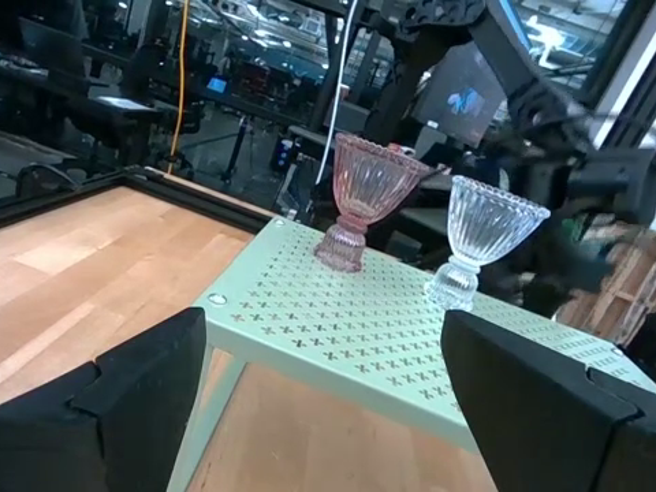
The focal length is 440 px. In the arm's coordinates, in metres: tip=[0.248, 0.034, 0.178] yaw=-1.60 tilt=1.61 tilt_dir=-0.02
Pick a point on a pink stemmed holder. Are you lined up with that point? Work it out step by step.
Pink stemmed holder: at (376, 176)
Where the gripper would land if lowered straight down: below the picture
Gap right in the picture ≈ 0.046 m
Gap up in the picture ≈ 0.194 m
Picture right, in the arm's axes = (cos(yaw), sin(yaw)) = (cos(-1.60), sin(-1.60)) = (-0.029, -1.000)
Picture up, in the arm's axes = (-sin(yaw), cos(yaw)) = (1.000, -0.029)
Move = gap right * picture right + gap up * picture up = 0.046 * (-0.029, -1.000) + 0.194 * (1.000, -0.029) = (0.193, -0.052) m
Target = tip + move = (0.248, 0.034) + (0.193, -0.052) = (0.441, -0.018) m
Distance to move = sqrt(0.193^2 + (-0.052)^2) = 0.200 m
Lined up (within 0.02 m)? 0.200 >= 0.02, so no
